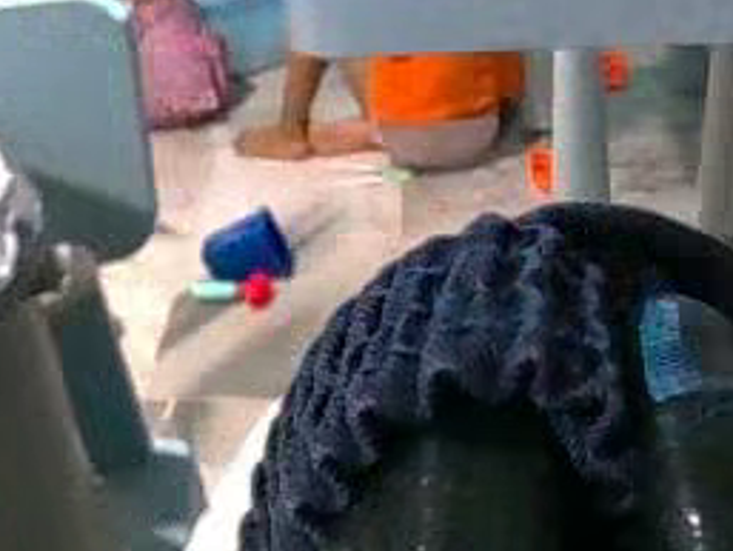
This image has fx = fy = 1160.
Depth reading at the spot at pixel [540, 543]? No need to be exact.
=> 0.06 meters
which one is more distant the spot at pixel [52, 383] or the spot at pixel [549, 483]
=> the spot at pixel [52, 383]
Next, the distance between the spot at pixel [643, 301] and the spot at pixel [549, 483]. No need to be exact.
=> 0.02 meters
How far does the camera sit from the spot at pixel [12, 155]? No need to be exact.
=> 0.82 meters
Between the spot at pixel [12, 155] and the spot at pixel [52, 383], how far is it? No need to be exact.
=> 0.22 meters
How far is the spot at pixel [52, 95] from me, looking through this camera? No need to be exact.
=> 0.80 meters
